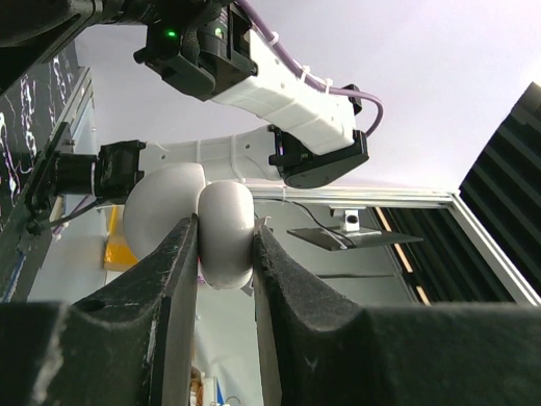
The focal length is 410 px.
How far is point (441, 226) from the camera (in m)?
2.762
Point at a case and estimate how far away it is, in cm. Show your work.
Location: (227, 230)
Edges: (225, 181), (228, 288)
Size in pixels = √((228 - 225)² + (288 - 181)²) = 107 px
Physical size ≈ 3.8 cm
Distance = focal length × physical size / size in pixels = 410 × 3.8 / 107 = 14.6 cm
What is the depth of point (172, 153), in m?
0.560
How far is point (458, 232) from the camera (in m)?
2.603
